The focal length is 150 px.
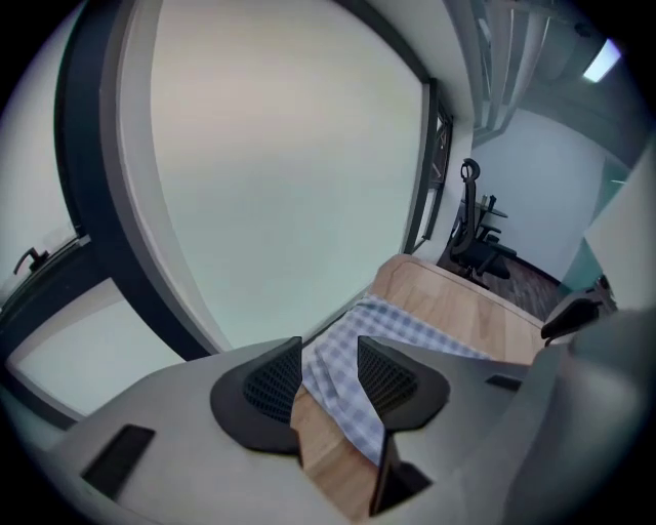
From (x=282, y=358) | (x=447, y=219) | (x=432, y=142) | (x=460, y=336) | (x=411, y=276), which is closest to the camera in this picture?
(x=282, y=358)

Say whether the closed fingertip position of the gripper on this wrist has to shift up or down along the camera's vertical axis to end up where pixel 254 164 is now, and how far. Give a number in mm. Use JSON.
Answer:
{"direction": "up", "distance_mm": 322}

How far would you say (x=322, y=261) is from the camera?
72.7 centimetres

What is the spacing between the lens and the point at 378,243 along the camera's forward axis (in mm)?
1082

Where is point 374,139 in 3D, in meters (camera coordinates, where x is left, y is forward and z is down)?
(-0.222, 0.625, -0.602)

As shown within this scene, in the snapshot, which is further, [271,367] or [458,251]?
[458,251]

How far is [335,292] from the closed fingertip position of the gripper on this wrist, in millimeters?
835

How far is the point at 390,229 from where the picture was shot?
1.130 m

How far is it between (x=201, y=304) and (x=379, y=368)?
21.13 inches

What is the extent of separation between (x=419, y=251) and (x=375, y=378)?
2050 mm

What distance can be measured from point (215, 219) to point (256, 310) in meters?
0.367

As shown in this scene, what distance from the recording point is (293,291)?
67.1 centimetres

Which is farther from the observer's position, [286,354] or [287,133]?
[287,133]

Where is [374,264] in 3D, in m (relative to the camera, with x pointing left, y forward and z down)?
(-0.353, 1.173, 0.009)

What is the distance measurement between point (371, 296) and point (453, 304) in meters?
0.171

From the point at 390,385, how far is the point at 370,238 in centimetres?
95.1

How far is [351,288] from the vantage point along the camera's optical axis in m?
1.056

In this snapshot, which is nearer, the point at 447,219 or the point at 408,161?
the point at 408,161

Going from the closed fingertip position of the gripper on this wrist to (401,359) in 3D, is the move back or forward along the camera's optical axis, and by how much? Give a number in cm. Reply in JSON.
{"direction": "back", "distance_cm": 3.9}

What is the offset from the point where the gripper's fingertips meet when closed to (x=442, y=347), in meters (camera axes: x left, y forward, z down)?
(-0.161, 0.074, 0.072)

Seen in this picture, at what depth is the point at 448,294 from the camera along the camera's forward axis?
0.276 meters

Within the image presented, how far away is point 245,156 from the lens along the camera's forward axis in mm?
331

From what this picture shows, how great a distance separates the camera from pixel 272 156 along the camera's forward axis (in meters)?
0.378

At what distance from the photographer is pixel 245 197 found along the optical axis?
38.2 centimetres

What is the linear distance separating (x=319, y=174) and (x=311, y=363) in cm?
56.1

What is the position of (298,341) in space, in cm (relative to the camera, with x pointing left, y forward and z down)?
(2.2, 10.3, 5.7)

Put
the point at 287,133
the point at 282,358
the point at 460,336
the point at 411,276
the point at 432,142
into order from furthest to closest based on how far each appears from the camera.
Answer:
the point at 432,142 → the point at 287,133 → the point at 411,276 → the point at 460,336 → the point at 282,358
